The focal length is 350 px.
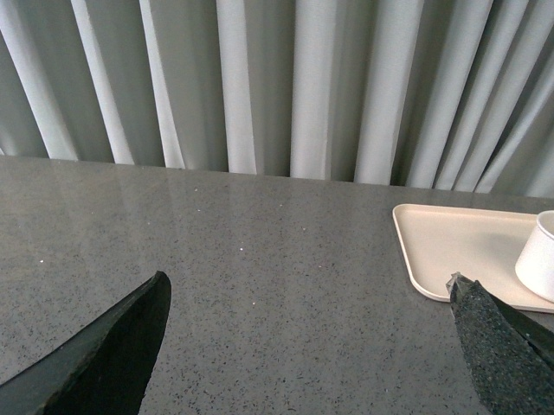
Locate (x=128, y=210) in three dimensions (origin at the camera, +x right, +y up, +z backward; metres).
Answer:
(-0.250, 0.004, -0.584)

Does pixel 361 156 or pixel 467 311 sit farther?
pixel 361 156

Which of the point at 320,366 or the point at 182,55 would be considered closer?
the point at 320,366

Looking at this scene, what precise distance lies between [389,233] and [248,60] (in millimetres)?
362

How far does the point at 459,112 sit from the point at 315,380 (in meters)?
0.505

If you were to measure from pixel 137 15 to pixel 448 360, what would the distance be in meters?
0.684

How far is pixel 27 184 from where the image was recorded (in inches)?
26.03

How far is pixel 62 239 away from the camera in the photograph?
0.512m

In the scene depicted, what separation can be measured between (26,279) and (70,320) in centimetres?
11.1

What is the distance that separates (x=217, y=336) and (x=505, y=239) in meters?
0.456

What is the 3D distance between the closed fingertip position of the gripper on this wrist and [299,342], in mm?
283

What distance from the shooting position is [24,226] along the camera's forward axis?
1.766 ft

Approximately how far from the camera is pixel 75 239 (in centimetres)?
51.0

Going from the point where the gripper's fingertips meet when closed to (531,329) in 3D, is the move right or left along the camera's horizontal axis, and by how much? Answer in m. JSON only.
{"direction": "right", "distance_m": 0.047}

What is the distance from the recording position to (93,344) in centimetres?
6.9

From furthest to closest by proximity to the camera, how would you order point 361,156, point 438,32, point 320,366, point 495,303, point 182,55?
1. point 361,156
2. point 182,55
3. point 438,32
4. point 320,366
5. point 495,303

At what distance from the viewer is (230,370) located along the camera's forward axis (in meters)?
0.332

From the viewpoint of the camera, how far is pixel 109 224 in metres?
0.547

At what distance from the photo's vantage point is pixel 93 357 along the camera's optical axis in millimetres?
66

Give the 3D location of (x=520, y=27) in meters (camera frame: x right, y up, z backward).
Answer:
(0.356, 0.270, -0.498)

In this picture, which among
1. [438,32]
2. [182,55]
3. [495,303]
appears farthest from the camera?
[182,55]

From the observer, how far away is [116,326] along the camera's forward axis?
0.074 metres

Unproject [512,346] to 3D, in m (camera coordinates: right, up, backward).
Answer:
(0.052, -0.029, -0.075)

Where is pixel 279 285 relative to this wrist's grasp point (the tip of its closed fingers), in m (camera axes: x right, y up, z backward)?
(-0.005, -0.070, -0.329)

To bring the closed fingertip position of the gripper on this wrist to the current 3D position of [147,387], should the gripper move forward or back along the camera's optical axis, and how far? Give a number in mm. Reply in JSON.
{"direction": "forward", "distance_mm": 213}

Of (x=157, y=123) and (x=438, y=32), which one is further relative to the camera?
(x=157, y=123)

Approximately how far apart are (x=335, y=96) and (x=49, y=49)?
53.6 cm
